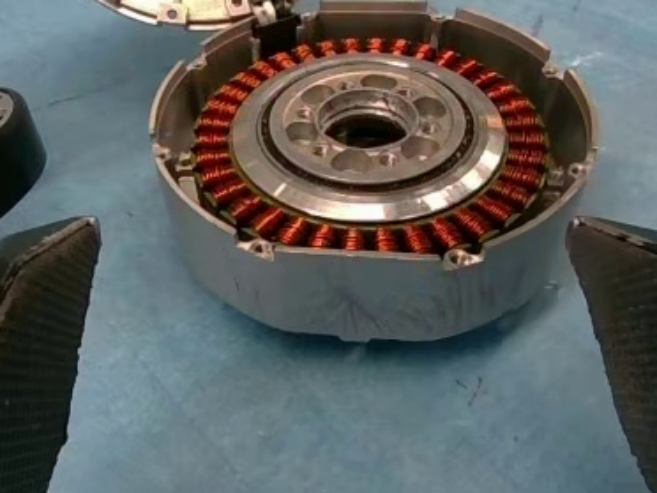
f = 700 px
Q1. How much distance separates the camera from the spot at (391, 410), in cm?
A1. Roughly 13.5cm

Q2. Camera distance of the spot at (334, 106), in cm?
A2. Roughly 15.6cm

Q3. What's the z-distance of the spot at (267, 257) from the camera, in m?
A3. Roughly 0.122m

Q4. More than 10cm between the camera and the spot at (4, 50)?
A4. Yes

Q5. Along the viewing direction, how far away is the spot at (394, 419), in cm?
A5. Roughly 13.3cm

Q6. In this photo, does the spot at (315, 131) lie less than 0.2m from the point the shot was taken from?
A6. Yes

